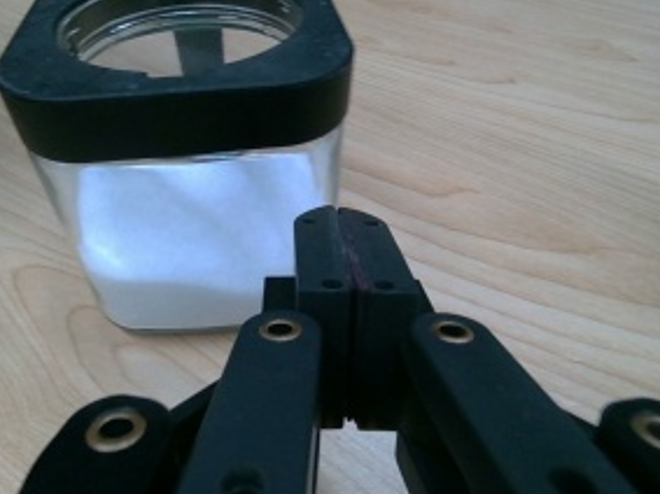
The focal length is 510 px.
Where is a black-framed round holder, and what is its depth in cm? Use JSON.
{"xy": [141, 143], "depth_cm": 9.9}
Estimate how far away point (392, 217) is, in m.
0.187
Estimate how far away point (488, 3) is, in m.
0.332
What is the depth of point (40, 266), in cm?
17.1
